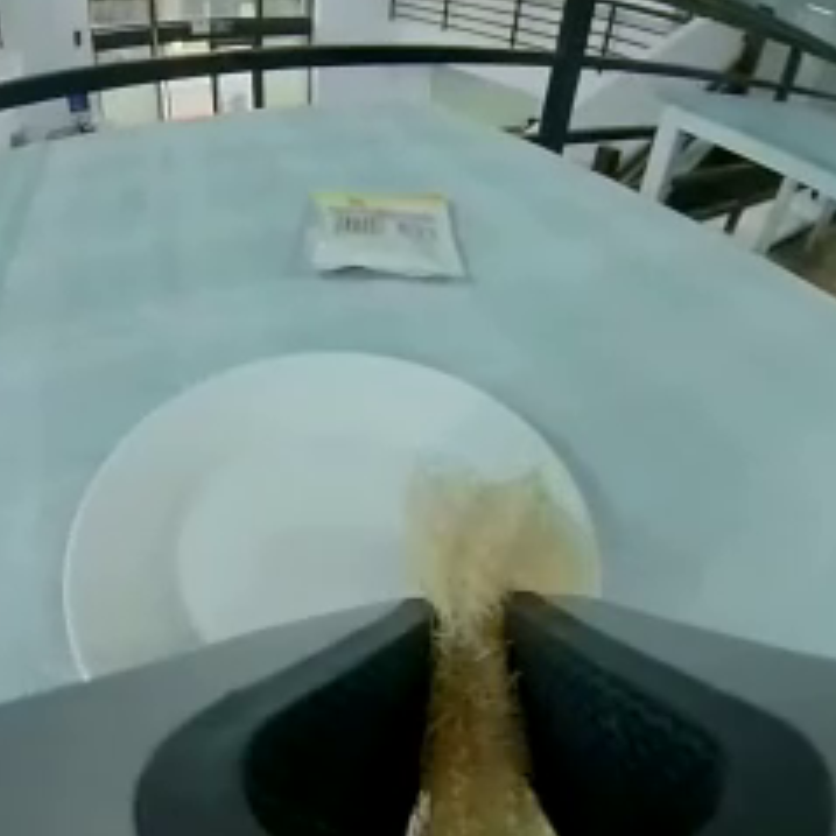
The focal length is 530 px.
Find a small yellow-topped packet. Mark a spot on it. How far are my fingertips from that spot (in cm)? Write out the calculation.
Where the fingertips would meet: at (505, 593), depth ≈ 11.0 cm
Small yellow-topped packet: at (390, 229), depth ≈ 31.1 cm
Ahead = object depth - fingertip depth = 31.1 - 11.0 = 20.1 cm
Right of the fingertips ≈ -5.6 cm
Down from the fingertips ≈ -12.7 cm
Distance = sqrt(ahead^2 + right^2 + down^2) = sqrt(20.1^2 + (-5.6)^2 + (-12.7)^2) = 24.4 cm
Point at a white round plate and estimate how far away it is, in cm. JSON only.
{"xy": [278, 519], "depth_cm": 15.2}
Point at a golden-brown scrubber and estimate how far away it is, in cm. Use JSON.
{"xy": [487, 676], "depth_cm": 9.5}
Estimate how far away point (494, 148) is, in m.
0.486
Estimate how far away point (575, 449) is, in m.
0.193
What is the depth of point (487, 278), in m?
0.285
